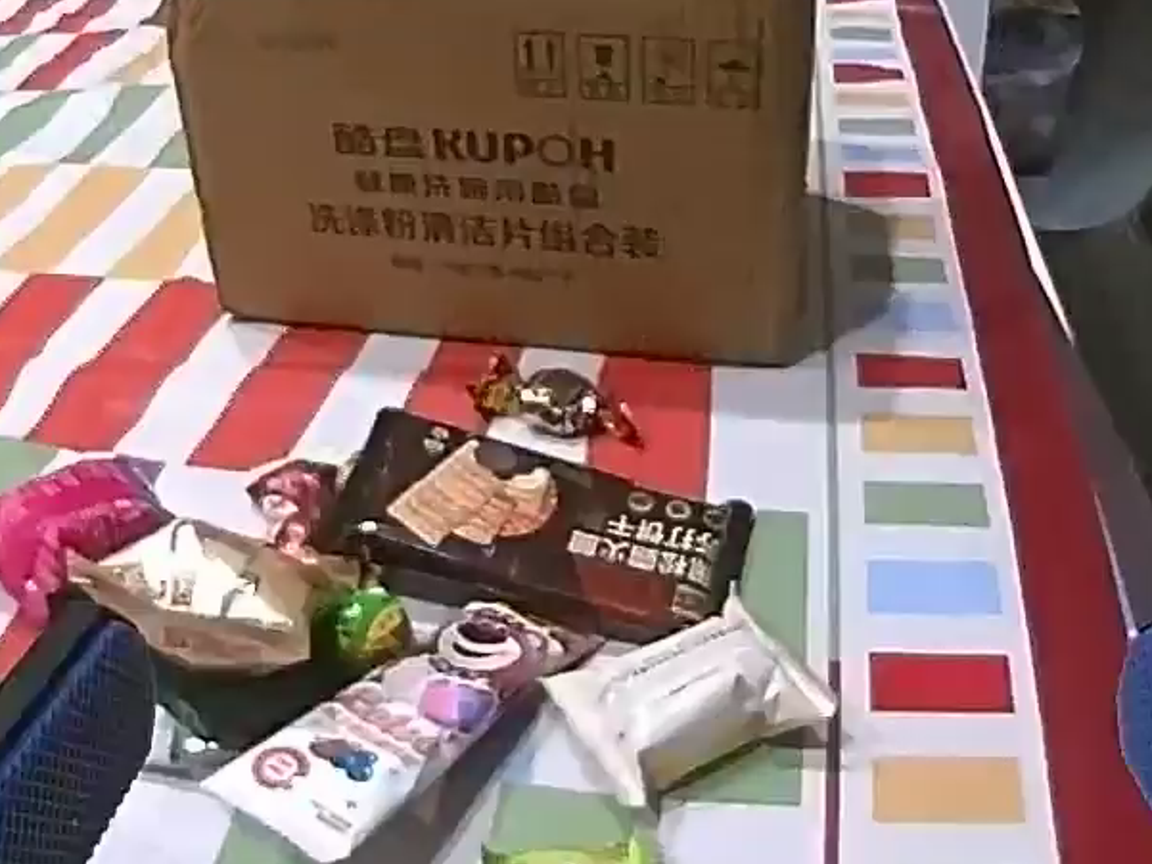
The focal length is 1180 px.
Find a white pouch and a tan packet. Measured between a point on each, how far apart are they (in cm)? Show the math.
White pouch: pixel (698, 696), depth ≈ 28.2 cm
Tan packet: pixel (209, 591), depth ≈ 27.1 cm
Offset in the image plane ≈ 12.4 cm
Depth offset = 28.2 - 27.1 = 1.1 cm
Total distance = √(offset in the image plane² + depth offset²) = √(12.4² + 1.1²) = 12.4 cm
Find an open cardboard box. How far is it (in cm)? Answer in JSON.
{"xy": [506, 140], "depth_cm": 40.5}
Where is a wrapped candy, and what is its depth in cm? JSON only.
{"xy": [564, 399], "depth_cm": 40.7}
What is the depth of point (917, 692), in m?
0.310
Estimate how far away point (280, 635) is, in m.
0.263
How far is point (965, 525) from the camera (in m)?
0.366
